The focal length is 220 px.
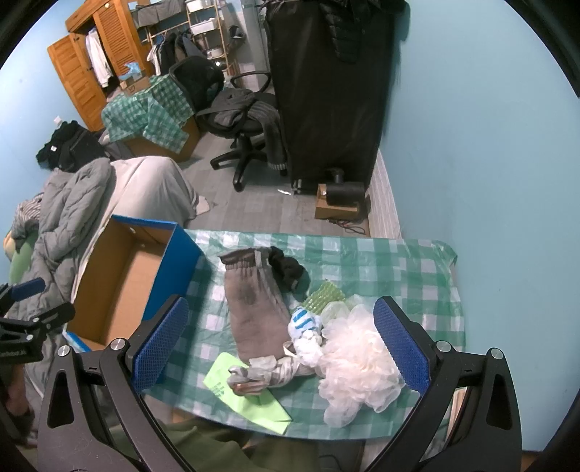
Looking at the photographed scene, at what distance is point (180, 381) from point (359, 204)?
1204mm

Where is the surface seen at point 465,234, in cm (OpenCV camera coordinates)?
(39.2, -0.4, 35.6)

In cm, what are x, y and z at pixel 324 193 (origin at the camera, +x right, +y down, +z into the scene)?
(25.0, -23.6, 123.0)

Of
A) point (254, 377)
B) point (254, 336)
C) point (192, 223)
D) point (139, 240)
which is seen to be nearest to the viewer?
point (254, 377)

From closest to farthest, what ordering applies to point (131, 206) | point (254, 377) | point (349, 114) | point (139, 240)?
point (254, 377), point (139, 240), point (349, 114), point (131, 206)

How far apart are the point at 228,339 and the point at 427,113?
2.437 feet

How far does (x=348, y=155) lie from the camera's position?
107.7 centimetres

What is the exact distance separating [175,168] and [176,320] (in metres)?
1.40

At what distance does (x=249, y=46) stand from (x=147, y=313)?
8.058 ft

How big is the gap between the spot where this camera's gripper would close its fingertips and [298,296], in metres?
0.29

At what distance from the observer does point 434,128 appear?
1.451 ft

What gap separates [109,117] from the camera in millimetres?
1255

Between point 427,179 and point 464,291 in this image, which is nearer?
point 464,291

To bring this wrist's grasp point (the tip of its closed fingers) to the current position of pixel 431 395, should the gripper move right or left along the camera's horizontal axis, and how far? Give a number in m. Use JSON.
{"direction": "right", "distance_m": 0.043}

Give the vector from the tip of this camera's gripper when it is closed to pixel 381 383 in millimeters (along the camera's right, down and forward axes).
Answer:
(125, 146, 85)

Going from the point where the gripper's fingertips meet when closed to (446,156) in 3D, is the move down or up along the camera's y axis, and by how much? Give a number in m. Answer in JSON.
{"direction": "up", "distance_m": 0.227}

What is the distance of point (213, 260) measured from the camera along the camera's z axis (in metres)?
0.47

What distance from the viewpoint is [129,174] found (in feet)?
3.57

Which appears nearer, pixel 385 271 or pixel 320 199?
pixel 385 271

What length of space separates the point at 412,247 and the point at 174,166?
1346mm

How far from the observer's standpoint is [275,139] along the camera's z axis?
1.21 metres

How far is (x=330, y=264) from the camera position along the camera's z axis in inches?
17.13

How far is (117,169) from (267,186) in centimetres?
105.1

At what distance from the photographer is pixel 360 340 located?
0.26 metres

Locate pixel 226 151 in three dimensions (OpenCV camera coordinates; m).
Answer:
(-0.453, -0.706, 1.768)

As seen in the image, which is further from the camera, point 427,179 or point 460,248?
point 427,179

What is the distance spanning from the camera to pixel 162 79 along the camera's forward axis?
49.64 inches
